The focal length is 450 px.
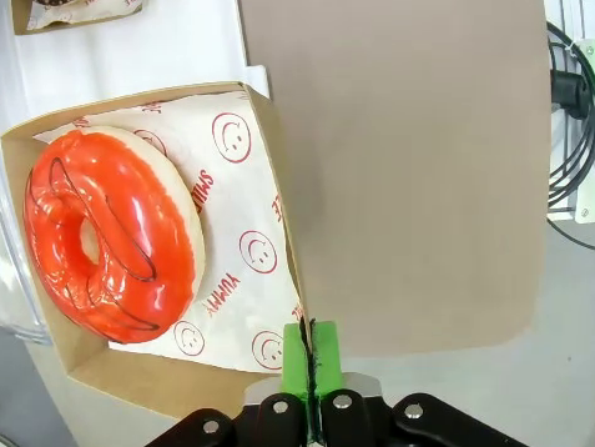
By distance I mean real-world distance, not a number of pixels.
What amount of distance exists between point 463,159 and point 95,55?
0.35 metres

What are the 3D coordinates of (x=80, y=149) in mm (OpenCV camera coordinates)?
(-76, -26, 144)

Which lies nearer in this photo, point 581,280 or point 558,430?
point 581,280

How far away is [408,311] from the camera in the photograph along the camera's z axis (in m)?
0.45

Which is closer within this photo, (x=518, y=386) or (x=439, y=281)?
(x=439, y=281)

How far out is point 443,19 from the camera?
33.9 centimetres

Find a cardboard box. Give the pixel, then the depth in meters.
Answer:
(248, 182), 0.153 meters

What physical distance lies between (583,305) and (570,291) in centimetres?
9.2

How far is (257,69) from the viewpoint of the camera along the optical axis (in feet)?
1.13

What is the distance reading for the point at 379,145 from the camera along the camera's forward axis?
0.39 metres

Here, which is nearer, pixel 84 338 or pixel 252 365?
pixel 252 365

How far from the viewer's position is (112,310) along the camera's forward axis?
0.16 metres

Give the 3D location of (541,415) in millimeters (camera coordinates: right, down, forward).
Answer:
(993, 765, 1525)

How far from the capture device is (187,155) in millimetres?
156

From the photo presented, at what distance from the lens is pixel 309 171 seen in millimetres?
400

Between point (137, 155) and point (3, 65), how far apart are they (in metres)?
0.36

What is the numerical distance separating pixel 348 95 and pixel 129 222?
273 millimetres

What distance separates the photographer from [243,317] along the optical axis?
0.583 ft
